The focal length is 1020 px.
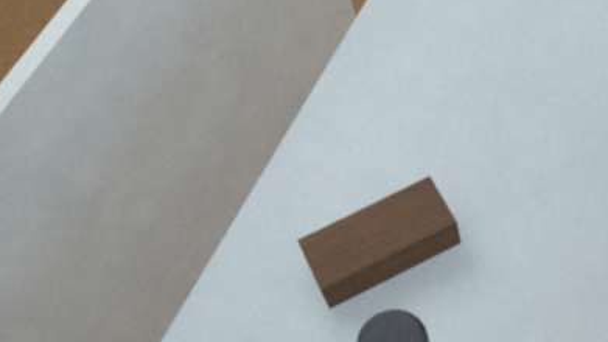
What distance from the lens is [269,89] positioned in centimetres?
126.9

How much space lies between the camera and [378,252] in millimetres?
890

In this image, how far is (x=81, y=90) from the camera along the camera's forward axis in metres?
0.96

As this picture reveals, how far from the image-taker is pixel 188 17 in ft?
3.51

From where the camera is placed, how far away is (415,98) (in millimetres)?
1016
